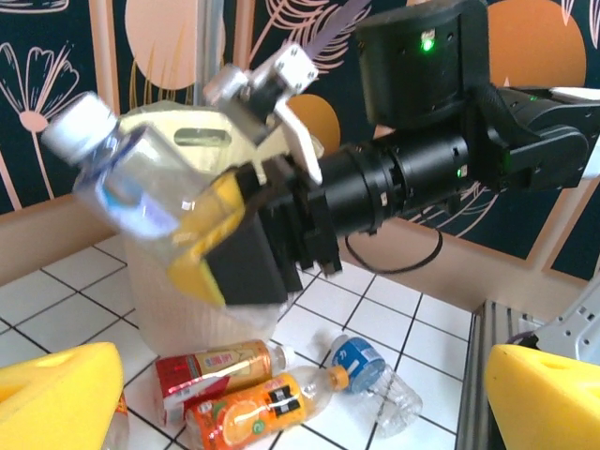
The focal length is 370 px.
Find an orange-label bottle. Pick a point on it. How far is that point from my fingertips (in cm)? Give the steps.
Where the fingertips would meet: pixel (303, 362), depth ≈ 9.4 cm
Orange-label bottle: pixel (245, 416), depth ≈ 40.3 cm
Ahead = object depth − fingertip depth = 40.3 − 9.4 = 30.9 cm
Right of the fingertips ≈ -5.9 cm
Down from the fingertips ≈ 17.3 cm
Straight-line distance = √(ahead² + right² + down²) = √(30.9² + (-5.9)² + 17.3²) = 35.9 cm
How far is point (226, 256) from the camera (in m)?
0.198
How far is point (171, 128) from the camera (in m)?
0.554
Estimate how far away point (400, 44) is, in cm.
19.7
